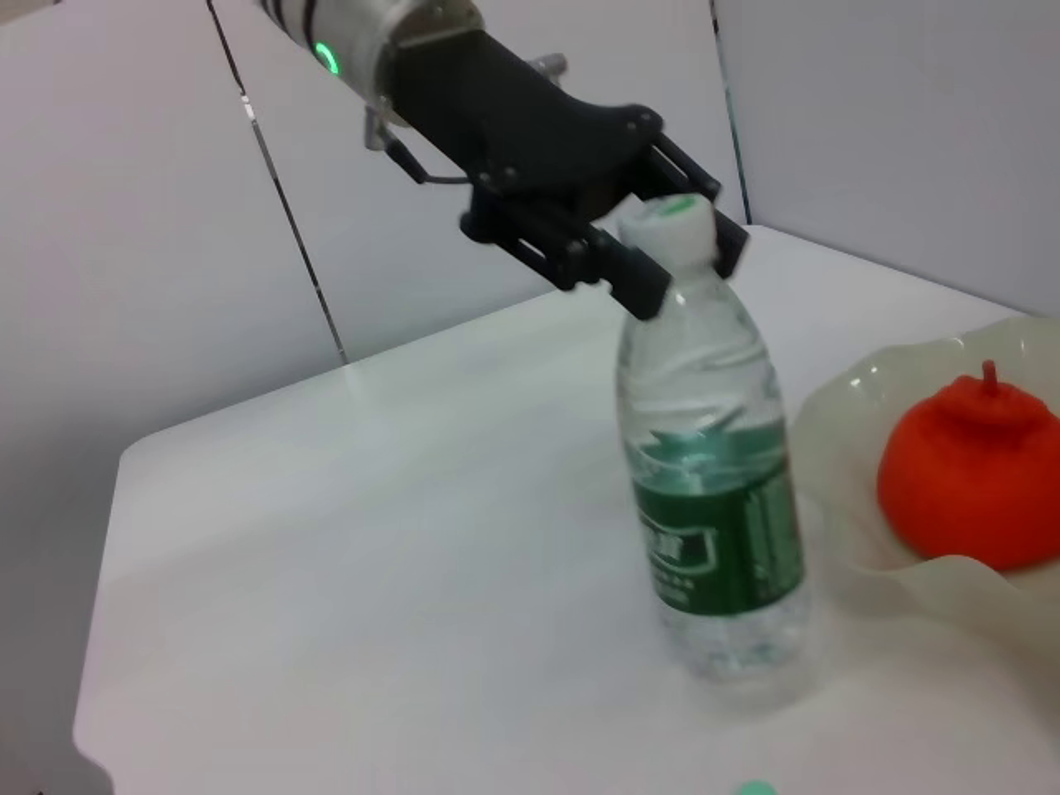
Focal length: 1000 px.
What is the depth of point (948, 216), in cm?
67.5
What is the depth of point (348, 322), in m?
0.88
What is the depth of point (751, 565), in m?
0.37
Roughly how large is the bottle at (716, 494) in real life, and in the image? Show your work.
Physical span: about 19.1 cm
Edge pixels: (658, 199), (752, 673)
Apparent span = sqrt((752 - 658)^2 + (673 - 199)^2) = 483 px
